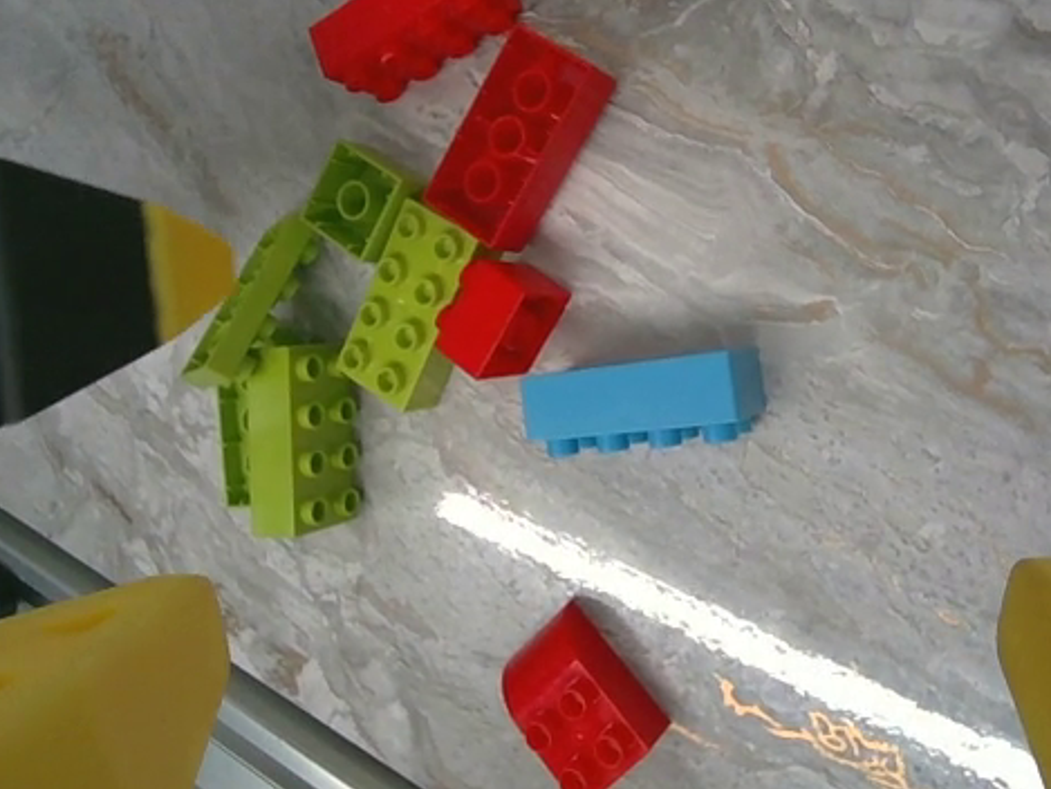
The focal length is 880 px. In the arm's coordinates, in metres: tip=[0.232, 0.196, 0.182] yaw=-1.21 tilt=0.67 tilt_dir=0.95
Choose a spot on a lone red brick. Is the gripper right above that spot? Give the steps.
Lone red brick: pixel (583, 704)
Spot straight below the gripper: (854, 454)
Offset right in the picture ≈ -0.078 m
Offset up in the picture ≈ -0.072 m
Picture right, in the arm's axes = (cos(yaw), sin(yaw)) = (cos(-1.21), sin(-1.21)) = (0.353, -0.936)
Picture up, in the arm's axes = (-sin(yaw), cos(yaw)) = (0.936, 0.353)
Move = offset right · picture right + offset up · picture up = -0.078 · (0.353, -0.936) + (-0.072) · (0.936, 0.353) = (-0.095, 0.048) m
Goal = tip + move = (0.232, 0.196) + (-0.095, 0.048) = (0.137, 0.244) m
Distance to move = √((-0.095)² + 0.048²) = 0.106 m
Lined up (within 0.02 m)? 0.106 ≥ 0.02, so no
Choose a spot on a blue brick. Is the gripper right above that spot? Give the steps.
Blue brick: pixel (644, 402)
Spot straight below the gripper: (854, 454)
Offset right in the picture ≈ -0.049 m
Offset up in the picture ≈ 0.016 m
Picture right, in the arm's axes = (cos(yaw), sin(yaw)) = (cos(-1.21), sin(-1.21)) = (0.353, -0.936)
Picture up, in the arm's axes = (-sin(yaw), cos(yaw)) = (0.936, 0.353)
Move = offset right · picture right + offset up · picture up = -0.049 · (0.353, -0.936) + 0.016 · (0.936, 0.353) = (-0.002, 0.052) m
Goal = tip + move = (0.232, 0.196) + (-0.002, 0.052) = (0.230, 0.248) m
Distance to move = √((-0.002)² + 0.052²) = 0.052 m
Lined up (within 0.02 m)? 0.052 ≥ 0.02, so no
